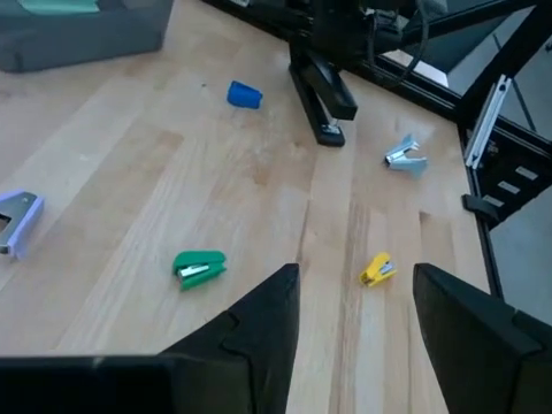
Prompt: Seen in this image, does the gripper lie left or right of the grey bin located at [28, 35]?
Response: right

Prompt: Does the purple staple remover located at [15, 207] lie within 130 millimetres of the gripper's fingertips in a direct line?
Response: no

Prompt: The grey bin located at [28, 35] doesn't move. Which direction in the frame, up or down, does the purple staple remover located at [15, 207] have to travel to reach it?
Response: up

